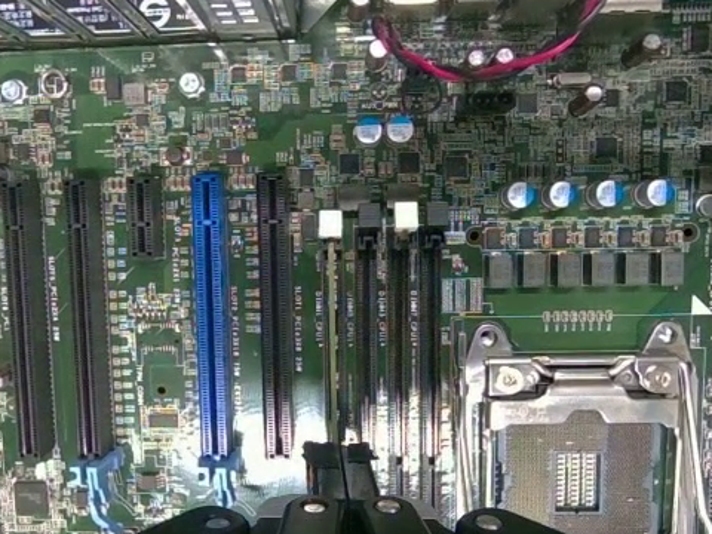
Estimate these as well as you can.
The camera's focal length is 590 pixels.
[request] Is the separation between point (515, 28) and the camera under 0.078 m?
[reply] nope
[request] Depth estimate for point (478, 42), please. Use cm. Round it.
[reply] Around 18 cm.
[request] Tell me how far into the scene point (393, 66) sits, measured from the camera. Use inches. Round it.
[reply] I'd say 7 in.
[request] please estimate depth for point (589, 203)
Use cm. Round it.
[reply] 19 cm from the camera.
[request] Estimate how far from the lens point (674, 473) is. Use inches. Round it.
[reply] Approximately 8 in.
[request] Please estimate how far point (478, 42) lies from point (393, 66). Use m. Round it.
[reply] About 0.03 m, straight-line.
